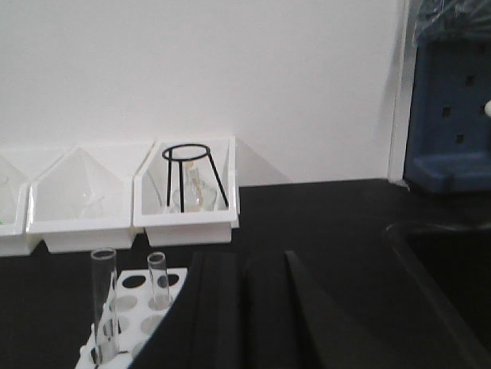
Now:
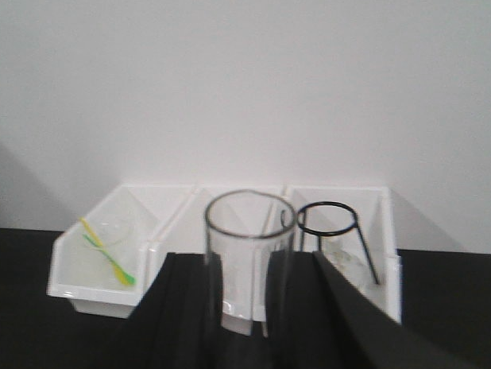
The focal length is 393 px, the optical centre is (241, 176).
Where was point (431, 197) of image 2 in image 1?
[265, 142]
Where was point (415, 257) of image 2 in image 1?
[258, 190]
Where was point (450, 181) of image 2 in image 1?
[275, 128]
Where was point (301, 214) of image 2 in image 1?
[167, 152]
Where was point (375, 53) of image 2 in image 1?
[214, 28]
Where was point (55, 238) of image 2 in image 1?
out of view
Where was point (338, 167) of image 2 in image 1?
[195, 122]
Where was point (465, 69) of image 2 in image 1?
[276, 42]
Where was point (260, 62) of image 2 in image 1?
[124, 32]
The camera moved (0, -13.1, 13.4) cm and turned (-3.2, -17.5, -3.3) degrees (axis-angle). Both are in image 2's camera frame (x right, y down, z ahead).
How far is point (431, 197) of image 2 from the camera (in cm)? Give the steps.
Match in image 1: (265, 142)
Lens distortion: small
Corrected for the turn = (265, 142) rotated by (3.2, 17.5, 3.3) degrees = (395, 122)
Shift in y = 122 - 197 = -75 px
Pixels from centre = 122 - 176 = -54 px
Depth = (focal length · move down - pixels from centre · move ahead) / shift = (393 · (-13.1) - (-54) · 13.4) / (-75) = (-5148.3 - (-723.6)) / (-75) = -4424.7 / (-75) = 59.0 cm
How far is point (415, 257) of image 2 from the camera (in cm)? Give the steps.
Match in image 1: (258, 190)
Lens distortion: small
Corrected for the turn = (258, 190) rotated by (3.2, 17.5, 3.3) degrees = (384, 173)
Shift in y = 173 - 257 = -84 px
Pixels from centre = 173 - 176 = -3 px
Depth = (focal length · move down - pixels from centre · move ahead) / shift = (393 · (-13.1) - (-3) · 13.4) / (-84) = (-5148.3 - (-40.2)) / (-84) = -5108.1 / (-84) = 60.8 cm
